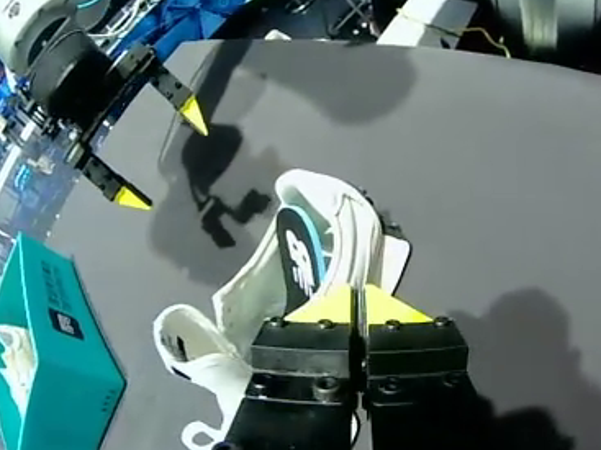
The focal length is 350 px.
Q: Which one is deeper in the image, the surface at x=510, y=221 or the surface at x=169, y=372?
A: the surface at x=169, y=372
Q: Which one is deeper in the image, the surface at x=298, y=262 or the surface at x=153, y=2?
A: the surface at x=153, y=2
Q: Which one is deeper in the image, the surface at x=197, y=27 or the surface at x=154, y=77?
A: the surface at x=197, y=27
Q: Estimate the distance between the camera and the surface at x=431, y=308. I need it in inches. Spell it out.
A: eleven inches
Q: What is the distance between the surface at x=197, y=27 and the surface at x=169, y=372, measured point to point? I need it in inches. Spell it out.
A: ninety-nine inches
